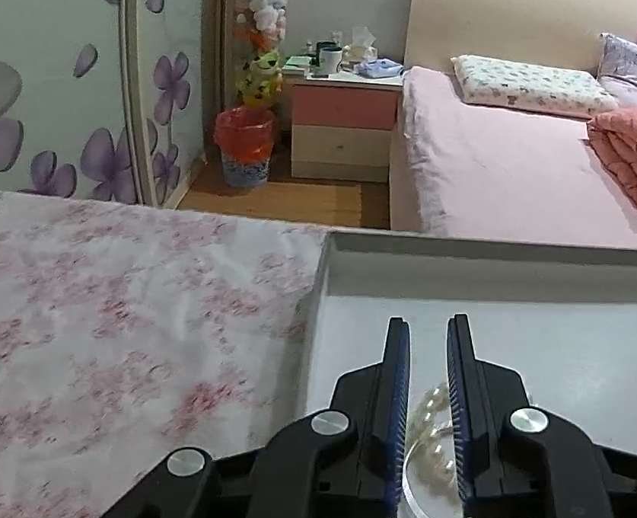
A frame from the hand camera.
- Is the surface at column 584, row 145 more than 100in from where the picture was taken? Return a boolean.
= false
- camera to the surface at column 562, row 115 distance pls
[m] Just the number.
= 1.595
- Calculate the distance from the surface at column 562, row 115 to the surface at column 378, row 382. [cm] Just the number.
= 185.6
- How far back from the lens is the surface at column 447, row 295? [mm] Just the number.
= 304
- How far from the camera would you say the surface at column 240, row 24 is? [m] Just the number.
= 1.878
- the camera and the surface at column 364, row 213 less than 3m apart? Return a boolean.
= true
